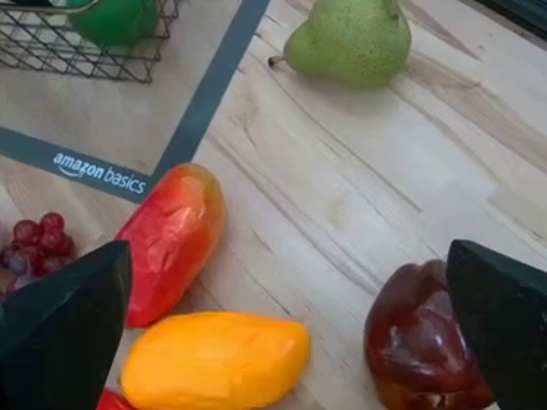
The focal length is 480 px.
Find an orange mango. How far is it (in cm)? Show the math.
Position in the image: (217, 362)
Opposite edges: (126, 363), (305, 363)
Apparent size = 305 − 126 = 179 px
True size ≈ 10.7 cm
Distance = focal length × true size ÷ apparent size = 480 × 10.7 ÷ 179 = 28.7 cm
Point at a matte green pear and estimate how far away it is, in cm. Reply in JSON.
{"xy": [348, 46], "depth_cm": 33.9}
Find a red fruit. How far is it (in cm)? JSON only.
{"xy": [27, 230], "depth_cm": 34.7}
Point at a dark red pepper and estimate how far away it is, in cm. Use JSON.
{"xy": [434, 388], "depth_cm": 23.5}
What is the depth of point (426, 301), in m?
0.250
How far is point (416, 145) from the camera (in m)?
0.359
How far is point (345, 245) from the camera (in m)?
0.337
